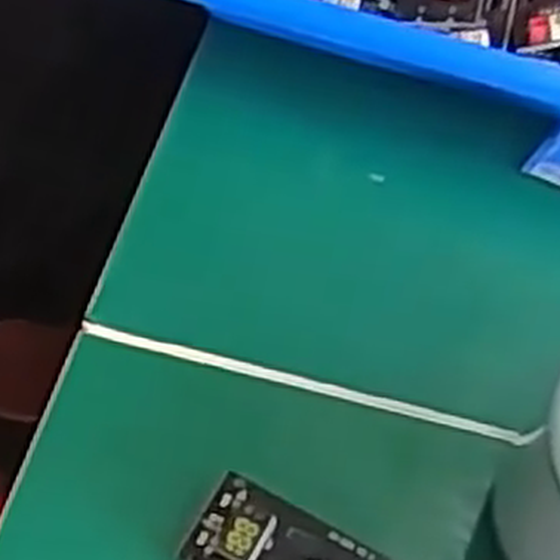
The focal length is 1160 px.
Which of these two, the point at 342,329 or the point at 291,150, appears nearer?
the point at 342,329

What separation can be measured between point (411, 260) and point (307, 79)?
6.7 cm

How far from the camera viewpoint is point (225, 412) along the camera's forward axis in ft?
0.916

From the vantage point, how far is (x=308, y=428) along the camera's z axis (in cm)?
27.6

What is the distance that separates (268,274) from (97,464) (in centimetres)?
6.7

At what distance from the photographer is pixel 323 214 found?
311 millimetres

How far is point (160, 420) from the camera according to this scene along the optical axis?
0.277 m

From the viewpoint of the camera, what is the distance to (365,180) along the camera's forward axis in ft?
1.041

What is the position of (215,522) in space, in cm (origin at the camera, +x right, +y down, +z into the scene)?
(-1.4, 5.3, 25.3)

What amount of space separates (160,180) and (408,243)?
0.225ft

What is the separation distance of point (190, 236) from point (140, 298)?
0.024m

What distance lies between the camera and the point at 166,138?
0.326 meters

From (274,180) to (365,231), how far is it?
2.9cm

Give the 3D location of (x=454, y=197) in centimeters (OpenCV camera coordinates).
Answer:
(4.6, -2.1, 31.5)

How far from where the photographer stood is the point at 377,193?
31.6 centimetres

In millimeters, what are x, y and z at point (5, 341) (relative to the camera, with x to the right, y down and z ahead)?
(-176, 40, 743)

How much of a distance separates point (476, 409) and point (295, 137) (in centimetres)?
9.5

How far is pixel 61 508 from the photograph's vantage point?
0.860ft

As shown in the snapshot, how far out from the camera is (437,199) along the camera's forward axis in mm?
315
